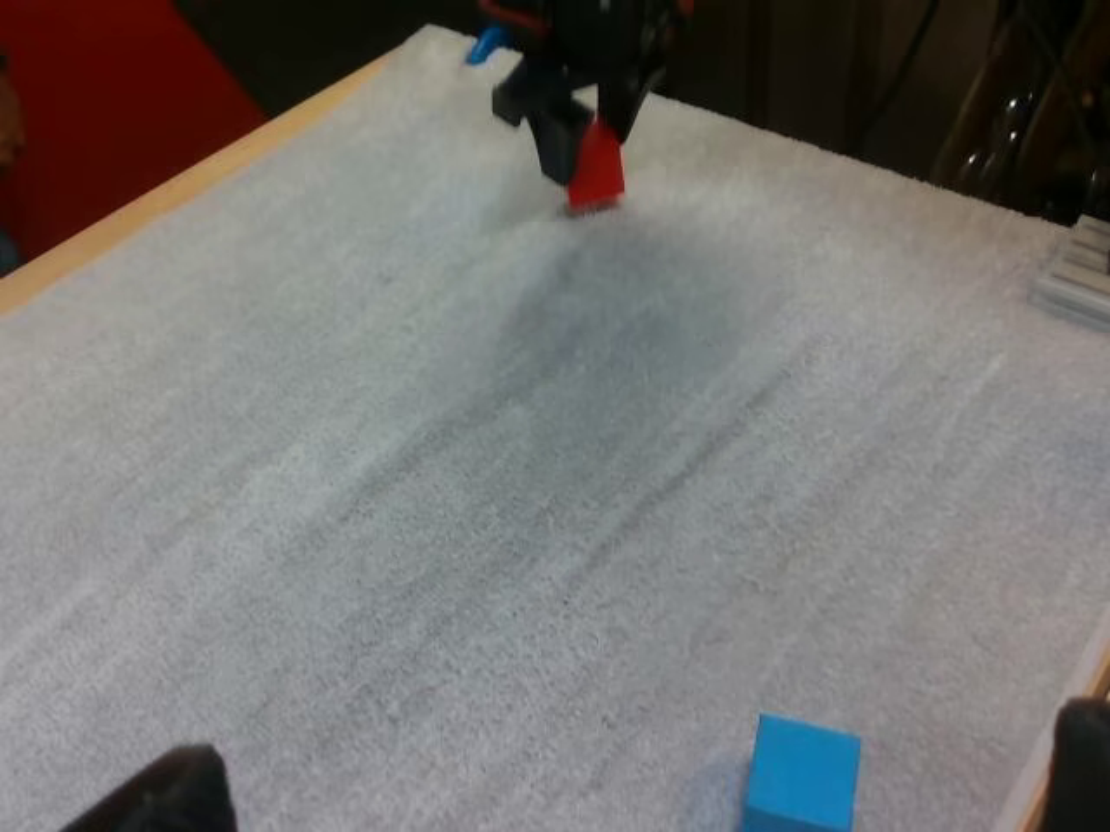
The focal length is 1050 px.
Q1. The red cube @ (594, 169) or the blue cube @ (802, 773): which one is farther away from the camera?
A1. I think the red cube.

